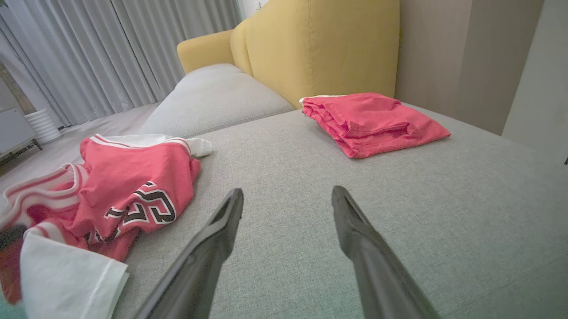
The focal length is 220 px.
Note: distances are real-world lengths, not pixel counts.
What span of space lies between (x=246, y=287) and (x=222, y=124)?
571mm

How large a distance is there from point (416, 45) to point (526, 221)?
1.982 feet

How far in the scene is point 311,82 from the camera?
25.49 inches

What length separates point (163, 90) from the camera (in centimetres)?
333.7

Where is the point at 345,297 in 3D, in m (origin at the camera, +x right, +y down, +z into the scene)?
(0.045, 0.090, 0.162)

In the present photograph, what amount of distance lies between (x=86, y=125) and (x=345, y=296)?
158.30 inches

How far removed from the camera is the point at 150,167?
0.837 feet

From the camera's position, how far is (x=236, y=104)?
73.5 centimetres

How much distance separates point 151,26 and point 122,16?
36.4 cm

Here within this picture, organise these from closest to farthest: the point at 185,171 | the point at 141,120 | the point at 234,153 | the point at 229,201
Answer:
the point at 229,201, the point at 185,171, the point at 234,153, the point at 141,120

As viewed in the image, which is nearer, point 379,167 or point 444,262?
point 444,262

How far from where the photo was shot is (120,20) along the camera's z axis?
2811 mm

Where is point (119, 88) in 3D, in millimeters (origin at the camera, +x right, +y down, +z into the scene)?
(-2432, -1313, 3158)

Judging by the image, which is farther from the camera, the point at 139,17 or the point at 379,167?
the point at 139,17

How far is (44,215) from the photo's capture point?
0.708ft

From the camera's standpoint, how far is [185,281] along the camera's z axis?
6.3 centimetres

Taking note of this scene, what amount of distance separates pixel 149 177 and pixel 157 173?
0.010m

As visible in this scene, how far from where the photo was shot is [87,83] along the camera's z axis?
301.4 centimetres

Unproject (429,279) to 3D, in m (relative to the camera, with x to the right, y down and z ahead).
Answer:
(0.110, 0.078, 0.163)

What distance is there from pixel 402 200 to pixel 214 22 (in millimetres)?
3865

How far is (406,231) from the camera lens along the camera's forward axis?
0.198 meters

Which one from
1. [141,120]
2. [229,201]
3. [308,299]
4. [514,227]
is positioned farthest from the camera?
[141,120]

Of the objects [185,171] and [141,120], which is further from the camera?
[141,120]
